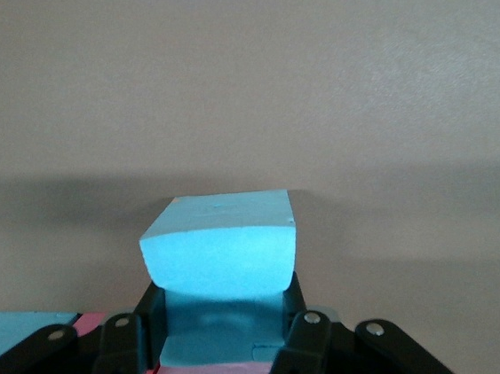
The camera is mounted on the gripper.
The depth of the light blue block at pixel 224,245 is 12.9 cm.
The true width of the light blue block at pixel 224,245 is 5.9 cm.
